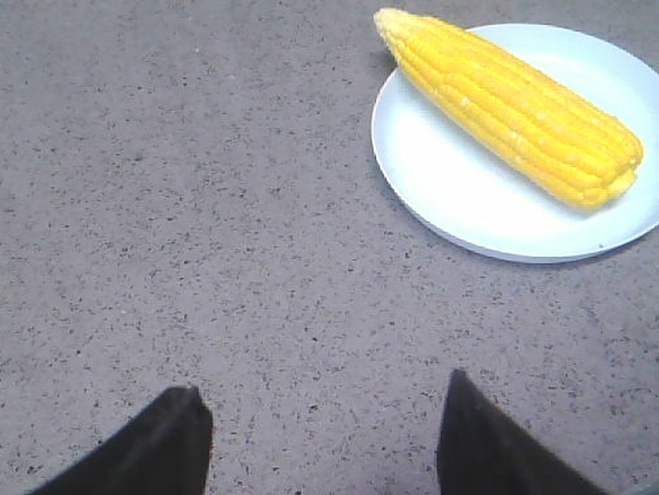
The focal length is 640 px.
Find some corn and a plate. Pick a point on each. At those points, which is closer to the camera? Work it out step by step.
Corn: at (576, 150), depth ≈ 34.0 cm
Plate: at (457, 187), depth ≈ 38.0 cm
Compare the depths: 34.0 < 38.0
Answer: corn
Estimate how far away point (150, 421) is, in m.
0.102
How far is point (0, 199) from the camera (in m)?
0.398
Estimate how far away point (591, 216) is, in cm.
36.4
